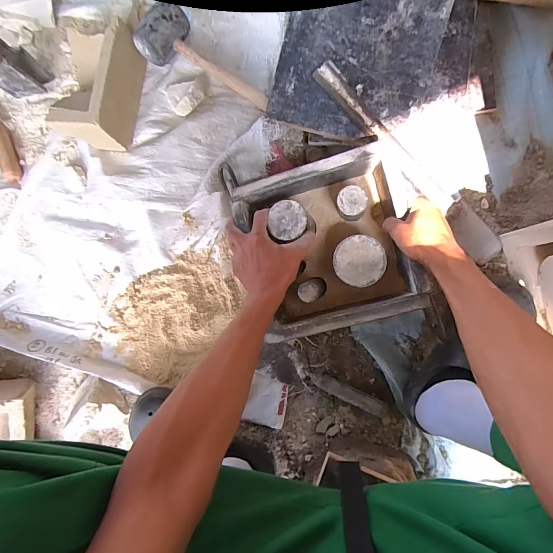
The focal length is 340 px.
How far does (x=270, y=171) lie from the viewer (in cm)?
60.8

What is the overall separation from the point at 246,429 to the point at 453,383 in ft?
1.19

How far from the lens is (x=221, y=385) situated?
341mm

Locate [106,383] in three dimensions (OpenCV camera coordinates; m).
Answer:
(-0.307, 0.194, 0.618)

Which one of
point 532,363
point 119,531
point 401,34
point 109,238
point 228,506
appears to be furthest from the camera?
point 109,238

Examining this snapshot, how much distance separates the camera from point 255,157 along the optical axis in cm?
59.0

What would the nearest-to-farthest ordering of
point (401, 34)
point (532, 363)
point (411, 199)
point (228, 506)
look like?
point (532, 363)
point (228, 506)
point (411, 199)
point (401, 34)

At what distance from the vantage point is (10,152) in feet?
2.21

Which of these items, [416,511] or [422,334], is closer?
[416,511]

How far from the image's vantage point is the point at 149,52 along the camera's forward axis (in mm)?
606

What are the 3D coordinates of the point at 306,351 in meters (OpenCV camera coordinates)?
(0.054, 0.135, 0.615)

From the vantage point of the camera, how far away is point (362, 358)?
60.5 cm

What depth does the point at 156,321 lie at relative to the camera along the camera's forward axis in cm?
64.4

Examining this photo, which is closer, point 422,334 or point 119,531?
point 119,531

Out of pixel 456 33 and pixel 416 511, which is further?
pixel 456 33

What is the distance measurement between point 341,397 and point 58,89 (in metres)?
0.80

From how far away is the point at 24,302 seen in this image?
0.69m

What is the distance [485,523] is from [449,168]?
1.613ft

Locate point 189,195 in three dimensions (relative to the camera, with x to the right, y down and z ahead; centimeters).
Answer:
(-16.3, -15.2, 64.2)

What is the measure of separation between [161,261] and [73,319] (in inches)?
8.57

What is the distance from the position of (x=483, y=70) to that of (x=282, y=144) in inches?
13.73

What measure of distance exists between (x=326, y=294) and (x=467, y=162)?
323mm

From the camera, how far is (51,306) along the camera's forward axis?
0.68m
